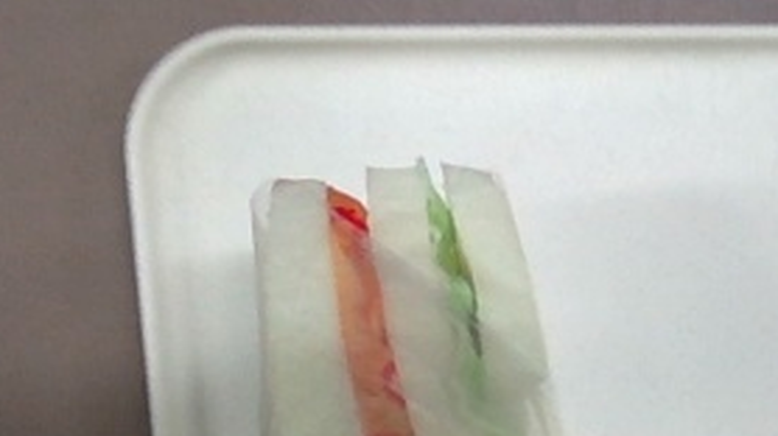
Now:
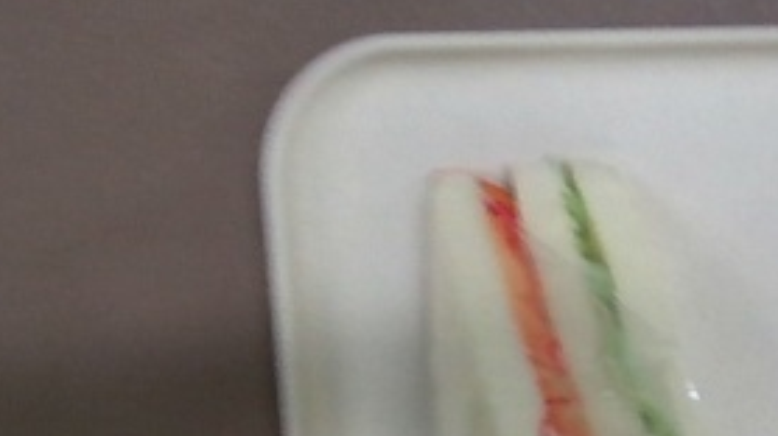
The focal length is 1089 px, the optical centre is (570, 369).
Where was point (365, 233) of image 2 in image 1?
[222, 210]
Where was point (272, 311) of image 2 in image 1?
[136, 283]
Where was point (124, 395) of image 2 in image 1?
out of view
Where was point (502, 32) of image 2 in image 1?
[347, 28]
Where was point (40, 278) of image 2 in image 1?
out of view
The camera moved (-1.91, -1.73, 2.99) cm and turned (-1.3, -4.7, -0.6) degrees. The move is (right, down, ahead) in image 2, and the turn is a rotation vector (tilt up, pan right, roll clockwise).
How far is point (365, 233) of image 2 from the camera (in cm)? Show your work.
Same point in image 1: (222, 210)
Lens distortion: small
With the camera's turn undone = (222, 210) rotated by (1.3, 4.7, 0.6) degrees = (319, 185)
Shift in y = 185 − 233 = -48 px
Pixels from centre = 185 − 369 = -184 px
Depth = (focal length × move down − pixels from centre × move ahead) ÷ shift = (1089 × (-1.73) − (-184) × 2.99) ÷ (-48) = (-1883.97 − (-550.16)) ÷ (-48) = -1333.81 ÷ (-48) = 27.8 cm
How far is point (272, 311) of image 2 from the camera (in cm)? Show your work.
Same point in image 1: (136, 283)
Lens distortion: small
With the camera's turn undone = (136, 283) rotated by (1.3, 4.7, 0.6) degrees = (237, 257)
Shift in y = 257 − 311 = -54 px
Pixels from centre = 257 − 369 = -112 px
Depth = (focal length × move down − pixels from centre × move ahead) ÷ shift = (1089 × (-1.73) − (-112) × 2.99) ÷ (-54) = (-1883.97 − (-334.88)) ÷ (-54) = -1549.09 ÷ (-54) = 28.7 cm
